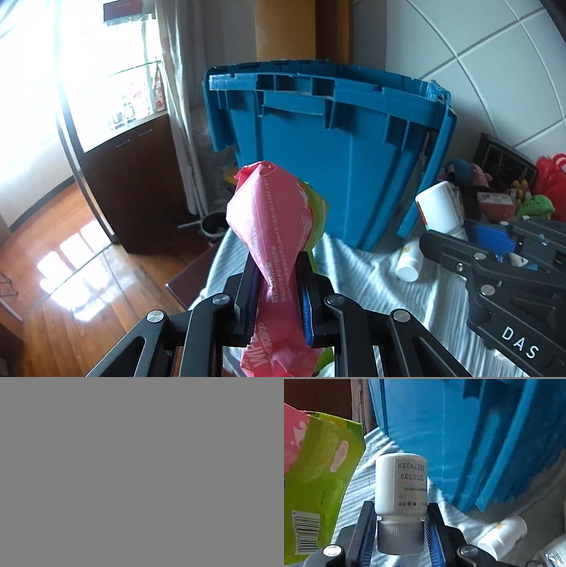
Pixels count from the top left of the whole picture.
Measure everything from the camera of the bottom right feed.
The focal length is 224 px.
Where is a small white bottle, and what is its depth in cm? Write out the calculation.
Location: (400, 486)
Edges: (401, 453), (401, 555)
Size in the image = 555 − 453 = 102 px
Physical size ≈ 5.2 cm
Depth = focal length × physical size / size in the image = 224 × 5.2 / 102 = 11.4 cm
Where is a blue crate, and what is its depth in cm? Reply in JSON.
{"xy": [471, 409], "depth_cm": 22.0}
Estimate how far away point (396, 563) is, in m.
0.277
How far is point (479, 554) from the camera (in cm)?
7.5
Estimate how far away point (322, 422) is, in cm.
14.8
